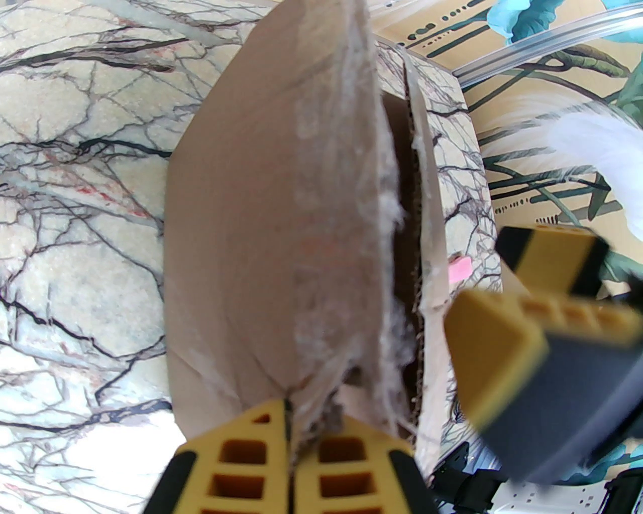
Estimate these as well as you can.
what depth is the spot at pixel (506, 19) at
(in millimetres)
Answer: That's 386 mm.
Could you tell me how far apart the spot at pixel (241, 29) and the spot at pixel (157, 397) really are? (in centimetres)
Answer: Straight line: 39.3 cm.
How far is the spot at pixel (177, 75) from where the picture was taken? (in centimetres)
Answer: Looks like 28.2 cm.
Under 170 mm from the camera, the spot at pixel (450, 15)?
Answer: nope
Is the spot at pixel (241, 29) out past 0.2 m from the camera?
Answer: yep
